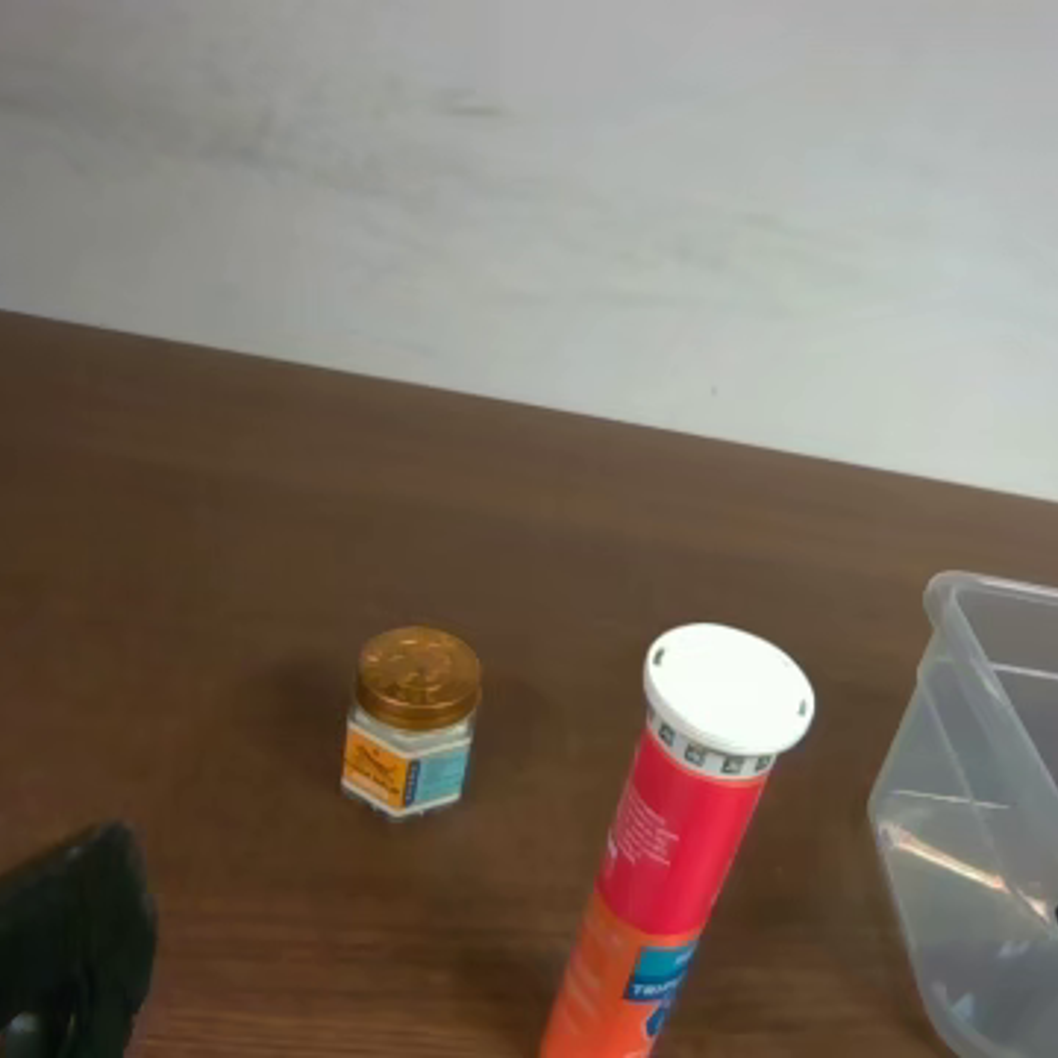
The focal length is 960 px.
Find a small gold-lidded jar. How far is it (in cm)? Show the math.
Position in the image: (418, 665)
Opposite edges: (394, 816), (428, 628)
Span in pixels = √((428 − 394)² + (816 − 628)²) = 191 px
Actual span ≈ 6.2 cm
Distance from the camera = focal length × actual span / span in pixels = 960 × 6.2 / 191 = 31.2 cm
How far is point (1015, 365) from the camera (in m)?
0.640
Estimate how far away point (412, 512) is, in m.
0.484
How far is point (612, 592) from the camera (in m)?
0.464
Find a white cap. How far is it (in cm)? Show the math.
Position in the image: (730, 692)
Opposite edges: (649, 650), (804, 728)
Span in pixels = √((804 − 649)² + (728 − 650)²) = 174 px
Actual span ≈ 3.3 cm
Distance from the camera = focal length × actual span / span in pixels = 960 × 3.3 / 174 = 18.2 cm
